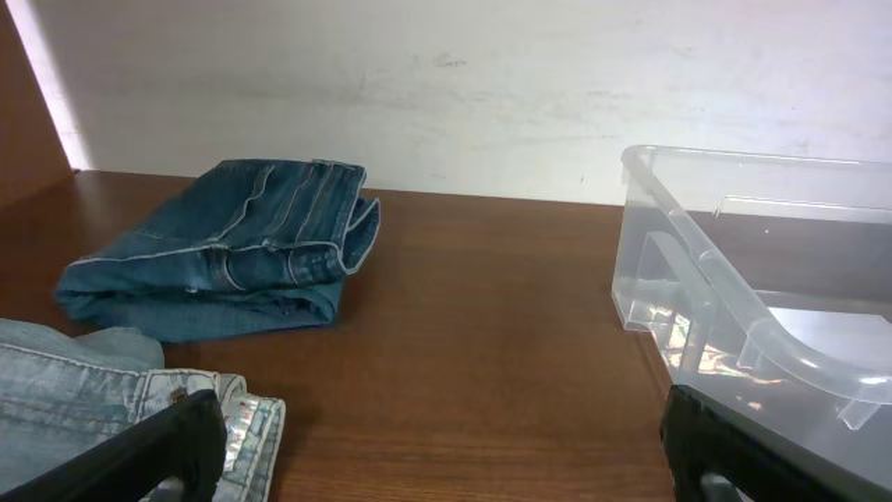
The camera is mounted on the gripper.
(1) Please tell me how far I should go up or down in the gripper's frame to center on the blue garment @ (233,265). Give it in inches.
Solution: 3.5 in down
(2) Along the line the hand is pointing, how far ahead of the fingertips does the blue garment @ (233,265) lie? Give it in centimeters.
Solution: about 23.5 cm
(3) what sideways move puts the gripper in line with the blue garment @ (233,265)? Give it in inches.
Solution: 6.5 in to the left
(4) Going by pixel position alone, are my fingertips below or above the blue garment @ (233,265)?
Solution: below
